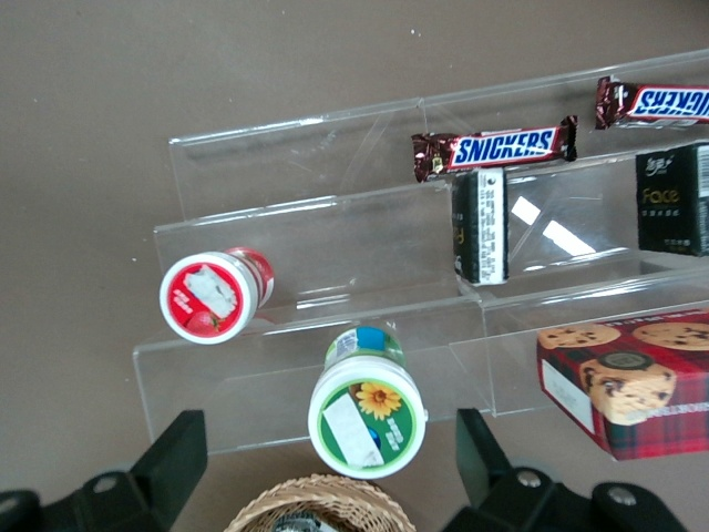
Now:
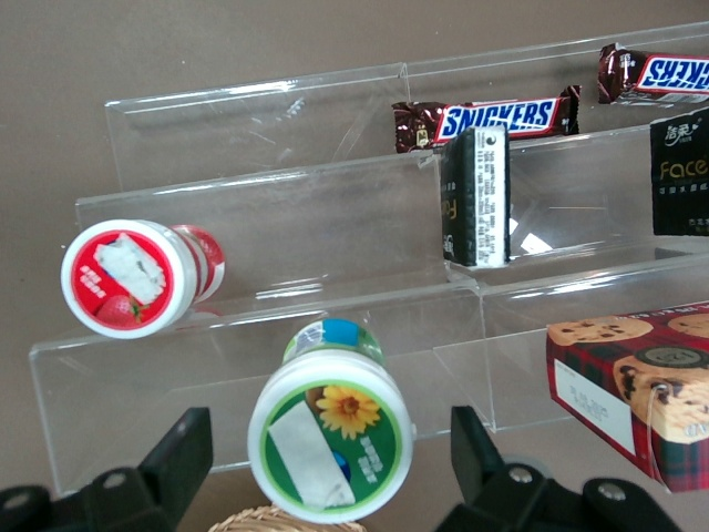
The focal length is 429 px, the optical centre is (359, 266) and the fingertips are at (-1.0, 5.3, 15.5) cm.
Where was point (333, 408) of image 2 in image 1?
[367, 398]
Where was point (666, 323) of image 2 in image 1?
[631, 331]
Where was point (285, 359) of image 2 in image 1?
[328, 359]
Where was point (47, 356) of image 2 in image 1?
[145, 355]
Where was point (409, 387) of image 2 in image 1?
[424, 380]
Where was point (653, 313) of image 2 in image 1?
[625, 321]
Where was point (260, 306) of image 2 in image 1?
[305, 314]
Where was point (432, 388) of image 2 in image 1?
[444, 380]
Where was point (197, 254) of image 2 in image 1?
[256, 275]
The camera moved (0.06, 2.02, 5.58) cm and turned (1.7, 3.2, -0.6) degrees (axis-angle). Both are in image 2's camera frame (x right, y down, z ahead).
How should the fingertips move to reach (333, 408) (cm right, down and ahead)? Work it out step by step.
Match in image 1: (367, 398)
Lens distortion: small
With the camera's turn undone = (367, 398) rotated by (-1.7, -3.2, 0.6) degrees = (342, 412)
Shift in x = 342 − 333 = 9 px, too small to triangulate
Depth ≈ 13.5 cm
Right of the camera = (x − centre x) × depth / focal length = (333 − 359) × 13.5 / 429 = -0.8 cm
Down from the camera = (y − centre y) × depth / focal length = (408 − 266) × 13.5 / 429 = 4.5 cm
Offset = (right, down, depth) − fingertips = (-0.8, 4.5, 13.5) − (-1.0, 5.3, 15.5) = (0.2, -0.8, -2.0) cm
Would the fingertips close on that exact spot? maybe
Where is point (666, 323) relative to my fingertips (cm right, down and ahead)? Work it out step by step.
Match in image 1: (631, 331)
Lens distortion: small
With the camera's turn undone = (631, 331) rotated by (-1.7, -3.2, 0.6) degrees = (599, 344)
Shift in x = 599 − 666 = -67 px
Pixels from centre = 599 − 359 = 240 px
Depth = (focal length × move right − pixels from centre × move ahead) / shift = (429 × 0.06 − 240 × 5.58) / (-67) = (25.74 − 1339.2) / (-67) = -1313.46 / (-67) = 19.6 cm
Right of the camera ≈ 14.2 cm
Down from the camera ≈ 2.6 cm
Offset = (right, down, depth) − fingertips = (14.2, 2.6, 19.6) − (-1.0, 5.3, 15.5) = (15.2, -2.7, 4.1) cm
Would the fingertips close on that exact spot? no
